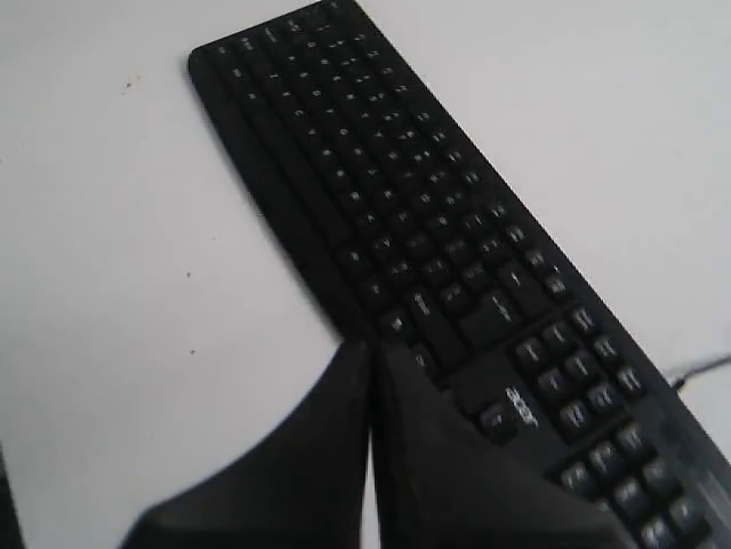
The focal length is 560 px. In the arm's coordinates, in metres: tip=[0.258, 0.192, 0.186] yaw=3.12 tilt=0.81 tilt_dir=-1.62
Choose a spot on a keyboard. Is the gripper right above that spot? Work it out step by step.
Keyboard: pixel (377, 205)
Going straight down, the gripper lands at: (345, 479)
Error right in the picture ≈ 0.016 m
Error up in the picture ≈ 0.159 m
Picture right, in the arm's axes = (cos(yaw), sin(yaw)) = (cos(3.12), sin(3.12)) = (-1.000, 0.022)
Picture up, in the arm's axes = (-sin(yaw), cos(yaw)) = (-0.022, -1.000)
Move = error right × picture right + error up × picture up = 0.016 × (-1.000, 0.022) + 0.159 × (-0.022, -1.000) = (-0.019, -0.159) m
Target = tip + move = (0.258, 0.192) + (-0.019, -0.159) = (0.239, 0.033) m
Length of the move = √((-0.019)² + (-0.159)²) = 0.160 m
Lined up (within 0.02 m)? 0.160 ≥ 0.02, so no
